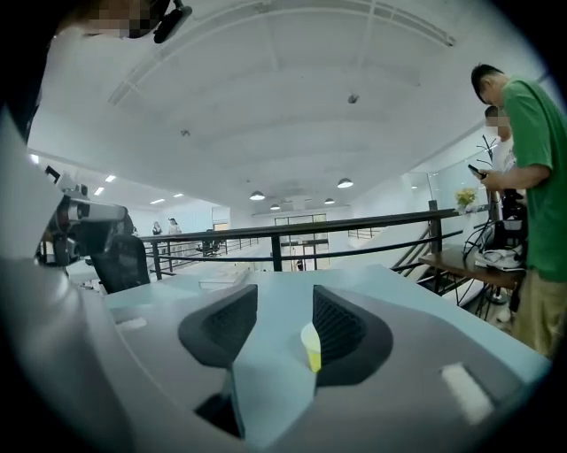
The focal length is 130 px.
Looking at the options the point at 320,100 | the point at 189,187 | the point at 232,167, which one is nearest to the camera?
the point at 320,100

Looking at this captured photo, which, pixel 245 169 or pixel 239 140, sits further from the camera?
pixel 245 169

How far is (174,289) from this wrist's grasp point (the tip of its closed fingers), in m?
0.68

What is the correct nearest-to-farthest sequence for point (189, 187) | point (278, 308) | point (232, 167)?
point (278, 308) → point (189, 187) → point (232, 167)

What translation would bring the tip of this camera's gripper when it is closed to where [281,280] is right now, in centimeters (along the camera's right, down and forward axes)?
(-0.7, 24.2, 52.2)

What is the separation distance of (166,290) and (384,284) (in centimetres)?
93.9

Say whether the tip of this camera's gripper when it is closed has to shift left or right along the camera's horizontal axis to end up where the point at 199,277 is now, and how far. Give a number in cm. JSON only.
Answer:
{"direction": "left", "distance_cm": 48.1}

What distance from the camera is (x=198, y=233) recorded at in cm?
103.5

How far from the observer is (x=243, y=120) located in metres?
2.73

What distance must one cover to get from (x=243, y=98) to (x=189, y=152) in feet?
7.44

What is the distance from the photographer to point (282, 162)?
4.84 m

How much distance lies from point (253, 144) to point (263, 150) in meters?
0.45

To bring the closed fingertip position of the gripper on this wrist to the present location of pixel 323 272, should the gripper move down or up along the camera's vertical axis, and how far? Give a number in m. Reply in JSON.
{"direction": "down", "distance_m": 0.230}

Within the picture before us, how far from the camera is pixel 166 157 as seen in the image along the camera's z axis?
2601 millimetres

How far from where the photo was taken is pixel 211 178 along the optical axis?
14.771ft

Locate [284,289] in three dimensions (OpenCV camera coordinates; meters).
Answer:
(0.003, 0.290, 0.522)

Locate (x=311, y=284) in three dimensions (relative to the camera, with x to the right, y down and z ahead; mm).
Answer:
(121, 284, 552)

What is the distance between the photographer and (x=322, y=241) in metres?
8.34

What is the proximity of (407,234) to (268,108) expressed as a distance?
3986mm

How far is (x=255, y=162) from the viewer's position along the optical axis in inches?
184.18

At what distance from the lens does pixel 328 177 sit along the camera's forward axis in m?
6.15

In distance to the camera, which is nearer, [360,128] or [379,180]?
[360,128]

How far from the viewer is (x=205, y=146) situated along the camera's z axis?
332.8 cm

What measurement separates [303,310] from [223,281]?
356 millimetres

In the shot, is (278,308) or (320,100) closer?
(278,308)

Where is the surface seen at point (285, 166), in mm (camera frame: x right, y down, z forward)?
(67, -2163, 5171)

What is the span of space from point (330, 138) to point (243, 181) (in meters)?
4.24
